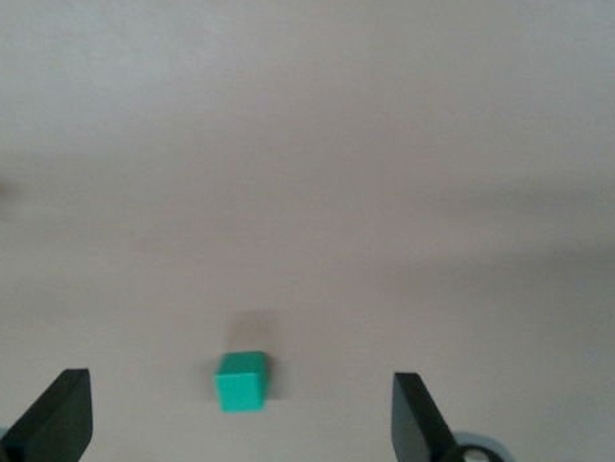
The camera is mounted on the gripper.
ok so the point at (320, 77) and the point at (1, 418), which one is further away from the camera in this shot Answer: The point at (1, 418) is the farther one.
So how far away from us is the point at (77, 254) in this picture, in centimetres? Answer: 61.2 cm.
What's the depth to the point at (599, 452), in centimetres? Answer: Somewhere near 64.1 cm.
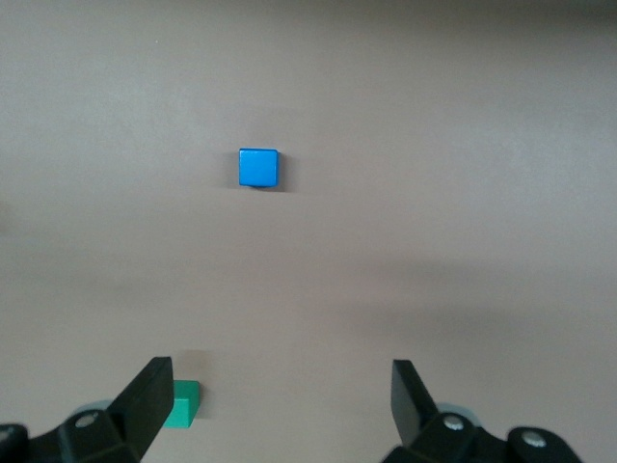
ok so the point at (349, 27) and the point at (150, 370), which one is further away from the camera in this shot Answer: The point at (349, 27) is the farther one.
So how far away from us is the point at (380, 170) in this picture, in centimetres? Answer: 54.9 cm.
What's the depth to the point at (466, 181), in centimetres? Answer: Somewhere near 55.3 cm.
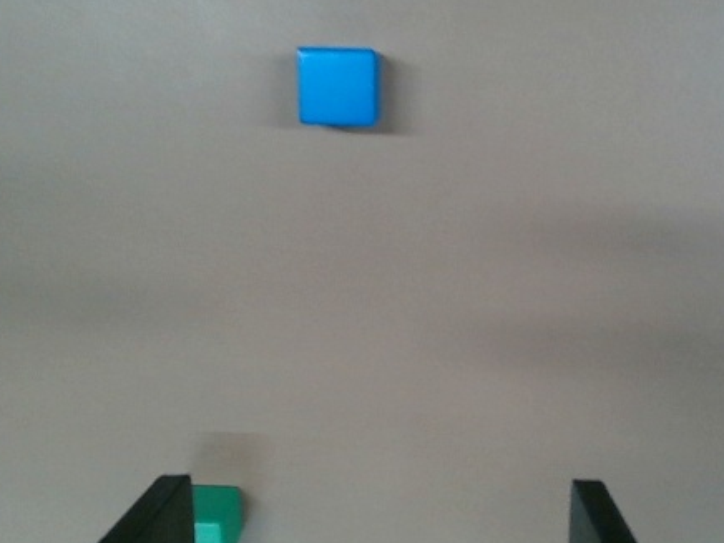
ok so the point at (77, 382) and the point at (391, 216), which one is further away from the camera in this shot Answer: The point at (77, 382) is the farther one.
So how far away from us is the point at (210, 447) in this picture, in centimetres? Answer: 57.2 cm.
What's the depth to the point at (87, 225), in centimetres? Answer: Somewhere near 52.4 cm.
